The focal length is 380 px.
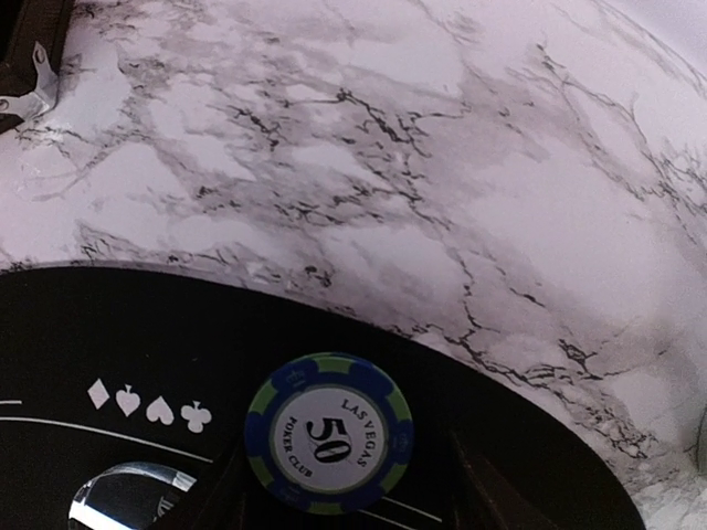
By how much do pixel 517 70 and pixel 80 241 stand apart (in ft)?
0.563

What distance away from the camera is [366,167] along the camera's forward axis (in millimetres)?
115

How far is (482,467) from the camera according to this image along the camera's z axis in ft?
0.238

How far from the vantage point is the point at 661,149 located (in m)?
0.129

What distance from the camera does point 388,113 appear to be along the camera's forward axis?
11.9 cm

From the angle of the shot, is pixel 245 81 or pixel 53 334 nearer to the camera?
pixel 53 334

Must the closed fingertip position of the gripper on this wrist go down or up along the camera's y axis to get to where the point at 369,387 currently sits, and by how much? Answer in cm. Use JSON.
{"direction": "up", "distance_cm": 2.3}

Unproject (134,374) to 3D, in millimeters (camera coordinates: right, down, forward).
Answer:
(-61, 33, 97)

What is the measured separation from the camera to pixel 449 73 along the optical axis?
124mm

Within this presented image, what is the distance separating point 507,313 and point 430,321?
26mm

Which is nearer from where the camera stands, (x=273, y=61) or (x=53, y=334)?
(x=53, y=334)

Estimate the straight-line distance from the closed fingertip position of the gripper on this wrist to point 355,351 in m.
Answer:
0.029

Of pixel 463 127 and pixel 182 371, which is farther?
pixel 463 127

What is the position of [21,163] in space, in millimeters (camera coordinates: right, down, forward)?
(-125, -38, 107)

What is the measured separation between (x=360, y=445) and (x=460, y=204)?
7.6 centimetres

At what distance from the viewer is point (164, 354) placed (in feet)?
0.324

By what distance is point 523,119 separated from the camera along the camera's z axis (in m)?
0.123

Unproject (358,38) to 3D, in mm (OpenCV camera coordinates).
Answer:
(5, -83, 124)

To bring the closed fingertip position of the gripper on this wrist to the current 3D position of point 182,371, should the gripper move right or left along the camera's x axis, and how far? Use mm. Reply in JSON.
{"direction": "left", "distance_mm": 47}

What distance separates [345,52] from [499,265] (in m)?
0.090

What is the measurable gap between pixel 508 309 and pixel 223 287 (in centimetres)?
8.5

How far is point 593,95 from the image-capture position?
130mm

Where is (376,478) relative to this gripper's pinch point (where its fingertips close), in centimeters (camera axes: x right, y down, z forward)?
(0.6, 0.0, -1.3)

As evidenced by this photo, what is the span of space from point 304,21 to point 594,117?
12.3 cm

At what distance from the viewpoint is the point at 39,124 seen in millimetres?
110
